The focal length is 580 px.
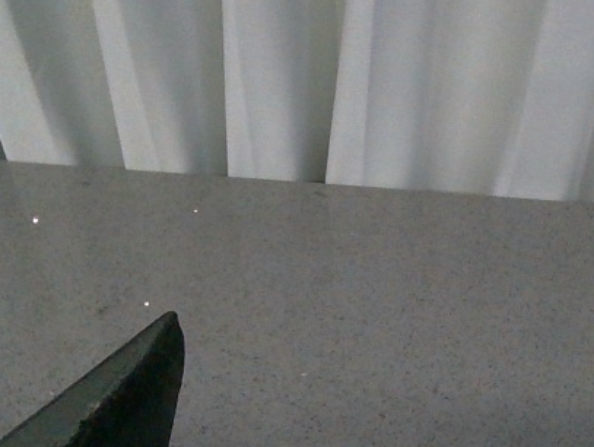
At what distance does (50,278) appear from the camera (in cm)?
57.6

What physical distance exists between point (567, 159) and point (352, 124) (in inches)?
9.71

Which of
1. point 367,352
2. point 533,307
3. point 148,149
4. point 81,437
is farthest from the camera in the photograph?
point 148,149

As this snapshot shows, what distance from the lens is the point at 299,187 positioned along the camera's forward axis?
709 mm

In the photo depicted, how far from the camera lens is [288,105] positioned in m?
0.66

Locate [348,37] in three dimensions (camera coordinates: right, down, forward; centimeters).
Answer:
(5.3, -19.0, 58.9)

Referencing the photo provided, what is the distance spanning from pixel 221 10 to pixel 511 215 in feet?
1.28

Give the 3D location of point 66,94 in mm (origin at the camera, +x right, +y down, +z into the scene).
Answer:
(-277, -157, 736)

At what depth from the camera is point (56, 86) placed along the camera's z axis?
0.72 m

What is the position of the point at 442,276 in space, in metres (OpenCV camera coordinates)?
(0.140, 0.051, 0.547)

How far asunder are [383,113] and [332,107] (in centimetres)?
7.1

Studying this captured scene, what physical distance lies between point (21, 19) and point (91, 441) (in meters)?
0.69

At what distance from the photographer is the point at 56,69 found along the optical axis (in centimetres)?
71.2

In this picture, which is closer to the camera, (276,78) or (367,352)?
(367,352)

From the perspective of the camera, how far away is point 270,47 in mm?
619

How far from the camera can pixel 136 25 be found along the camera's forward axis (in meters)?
0.63

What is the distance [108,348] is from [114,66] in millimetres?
329

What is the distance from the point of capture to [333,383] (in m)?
0.44

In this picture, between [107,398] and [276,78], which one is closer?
[107,398]

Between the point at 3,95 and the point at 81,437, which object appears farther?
the point at 3,95

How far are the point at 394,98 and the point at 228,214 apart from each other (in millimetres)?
224

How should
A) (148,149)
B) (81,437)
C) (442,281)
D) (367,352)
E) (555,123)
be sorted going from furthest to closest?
(148,149)
(555,123)
(442,281)
(367,352)
(81,437)

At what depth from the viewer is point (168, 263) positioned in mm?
587
